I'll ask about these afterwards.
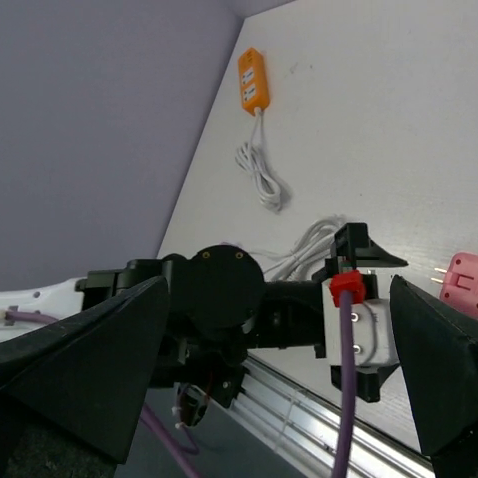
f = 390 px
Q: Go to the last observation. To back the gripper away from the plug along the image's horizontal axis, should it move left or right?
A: left
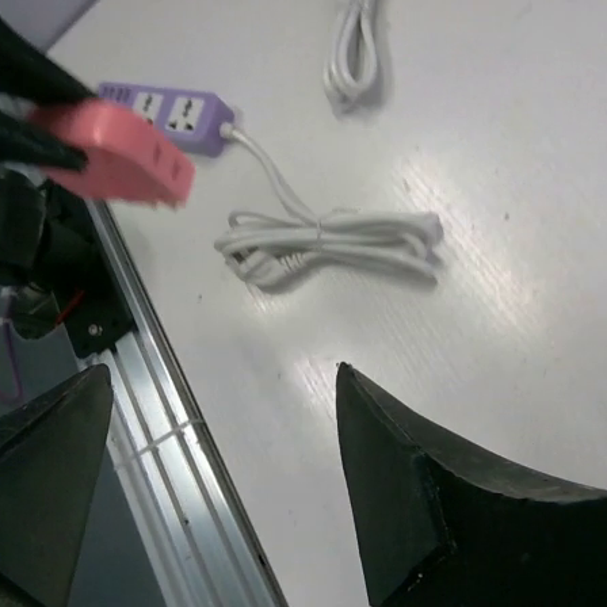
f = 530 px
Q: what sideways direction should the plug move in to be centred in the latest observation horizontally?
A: right
